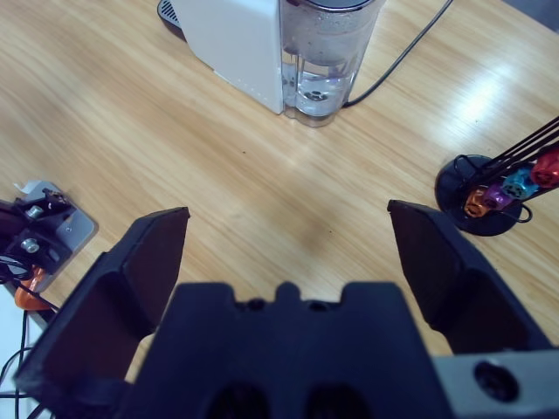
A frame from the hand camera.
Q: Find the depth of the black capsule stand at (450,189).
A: About 336 mm.
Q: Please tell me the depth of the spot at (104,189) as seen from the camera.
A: About 347 mm.
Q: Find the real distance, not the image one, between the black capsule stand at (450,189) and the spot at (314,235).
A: About 186 mm.
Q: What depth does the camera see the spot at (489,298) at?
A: About 66 mm.
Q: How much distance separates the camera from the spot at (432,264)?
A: About 85 mm.
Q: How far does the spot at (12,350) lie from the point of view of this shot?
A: About 300 mm.
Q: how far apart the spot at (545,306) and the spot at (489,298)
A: About 367 mm.
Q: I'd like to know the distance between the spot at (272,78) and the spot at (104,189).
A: About 264 mm.
